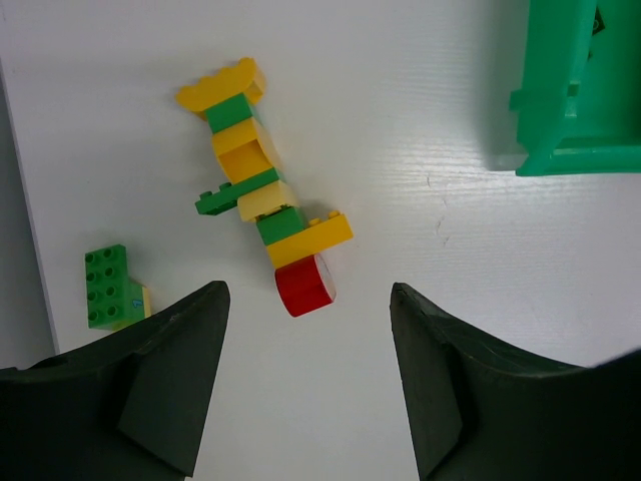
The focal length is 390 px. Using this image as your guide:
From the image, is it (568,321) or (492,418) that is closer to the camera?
(492,418)

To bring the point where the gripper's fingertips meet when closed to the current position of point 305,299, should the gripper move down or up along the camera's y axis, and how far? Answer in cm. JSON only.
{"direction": "down", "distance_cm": 2.1}

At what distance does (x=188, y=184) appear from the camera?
0.325 metres

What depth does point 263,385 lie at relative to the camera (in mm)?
372

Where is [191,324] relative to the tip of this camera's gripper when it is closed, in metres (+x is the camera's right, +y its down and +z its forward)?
(-0.032, 0.006, -0.038)

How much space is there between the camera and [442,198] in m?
0.328

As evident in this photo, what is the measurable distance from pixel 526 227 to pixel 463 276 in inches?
2.63

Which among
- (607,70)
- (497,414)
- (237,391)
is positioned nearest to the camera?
(497,414)

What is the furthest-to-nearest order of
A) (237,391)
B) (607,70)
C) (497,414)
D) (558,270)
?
(237,391), (558,270), (607,70), (497,414)

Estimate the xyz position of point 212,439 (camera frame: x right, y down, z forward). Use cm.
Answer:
(-11.0, 19.3, 38.7)

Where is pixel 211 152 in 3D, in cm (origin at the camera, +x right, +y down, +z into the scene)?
(-9.1, -7.6, 31.9)

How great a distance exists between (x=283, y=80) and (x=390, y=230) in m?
0.149

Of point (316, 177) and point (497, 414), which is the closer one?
point (497, 414)

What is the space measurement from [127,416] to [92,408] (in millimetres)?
13

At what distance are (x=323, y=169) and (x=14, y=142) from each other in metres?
0.255

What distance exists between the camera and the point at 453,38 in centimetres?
29.7

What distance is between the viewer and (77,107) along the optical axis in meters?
0.310

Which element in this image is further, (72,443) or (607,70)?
(607,70)

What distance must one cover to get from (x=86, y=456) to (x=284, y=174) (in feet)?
0.898

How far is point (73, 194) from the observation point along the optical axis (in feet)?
1.073

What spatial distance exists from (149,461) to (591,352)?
40.4 cm

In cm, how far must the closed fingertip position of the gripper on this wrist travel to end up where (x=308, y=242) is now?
14.0

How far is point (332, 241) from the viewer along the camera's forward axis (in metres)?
0.287

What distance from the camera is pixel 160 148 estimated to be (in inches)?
12.51

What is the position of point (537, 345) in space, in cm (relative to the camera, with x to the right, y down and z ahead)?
(19.9, 9.3, 36.1)

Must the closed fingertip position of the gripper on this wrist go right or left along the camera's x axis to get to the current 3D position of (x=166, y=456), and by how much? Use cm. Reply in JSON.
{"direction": "left", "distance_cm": 3.2}

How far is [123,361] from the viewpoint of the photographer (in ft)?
0.247
